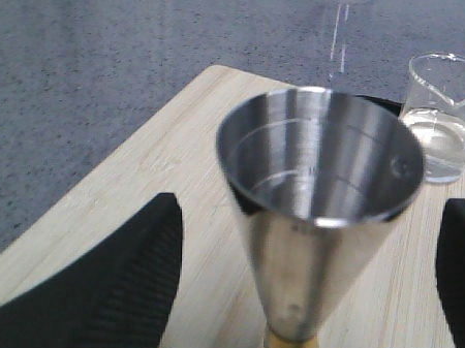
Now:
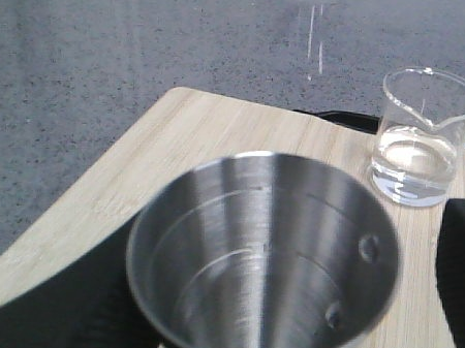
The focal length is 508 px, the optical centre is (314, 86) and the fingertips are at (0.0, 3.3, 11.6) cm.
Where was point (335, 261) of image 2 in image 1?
[367, 182]
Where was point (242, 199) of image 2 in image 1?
[297, 127]
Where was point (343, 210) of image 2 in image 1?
[377, 138]
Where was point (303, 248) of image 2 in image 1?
[341, 172]
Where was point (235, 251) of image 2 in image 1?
[288, 171]
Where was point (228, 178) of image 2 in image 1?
[290, 106]
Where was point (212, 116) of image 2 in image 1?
[247, 92]
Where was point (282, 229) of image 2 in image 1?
[326, 156]
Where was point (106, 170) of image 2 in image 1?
[153, 133]
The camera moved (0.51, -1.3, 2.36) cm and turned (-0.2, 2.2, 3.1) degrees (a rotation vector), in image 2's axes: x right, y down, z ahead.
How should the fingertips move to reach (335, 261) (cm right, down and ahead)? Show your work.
Match in image 1: (367, 182)
Lens distortion: small
Corrected for the turn = (367, 182) rotated by (0.2, -2.2, -3.1) degrees = (352, 177)
Disparity in y = 177 - 261 = -84 px
Pixels from centre = 177 - 86 = 91 px
Depth = (focal length * move down - pixels from centre * move ahead) / disparity = (508 * (-1.3) - 91 * 2.36) / (-84) = (-660.4 - 214.76) / (-84) = -875.16 / (-84) = 10.4 cm
Right of the camera = (x - centre x) * depth / focal length = (335 - 314) * 10.4 / 508 = 0.4 cm
Down from the camera = (y - centre y) * depth / focal length = (261 - 86) * 10.4 / 508 = 3.6 cm
Offset = (right, down, depth) - fingertips = (0.4, 3.6, 10.4) - (0.0, 3.3, 11.6) = (0.4, 0.3, -1.2) cm
Is that point where the fingertips would close? yes
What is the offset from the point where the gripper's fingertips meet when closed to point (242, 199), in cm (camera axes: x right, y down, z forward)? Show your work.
Match in image 1: (297, 127)
Lens distortion: small
Corrected for the turn = (297, 127) rotated by (0.2, -2.2, -3.1) degrees = (280, 127)
Disparity in y = 127 - 199 = -72 px
Pixels from centre = 127 - 86 = 41 px
Depth = (focal length * move down - pixels from centre * move ahead) / disparity = (508 * (-1.3) - 41 * 2.36) / (-72) = (-660.4 - 96.76) / (-72) = -757.16 / (-72) = 10.5 cm
Right of the camera = (x - centre x) * depth / focal length = (242 - 314) * 10.5 / 508 = -1.5 cm
Down from the camera = (y - centre y) * depth / focal length = (199 - 86) * 10.5 / 508 = 2.3 cm
Offset = (right, down, depth) - fingertips = (-1.5, 2.3, 10.5) - (0.0, 3.3, 11.6) = (-1.5, -1.0, -1.1) cm
Is that point where the fingertips would close? maybe
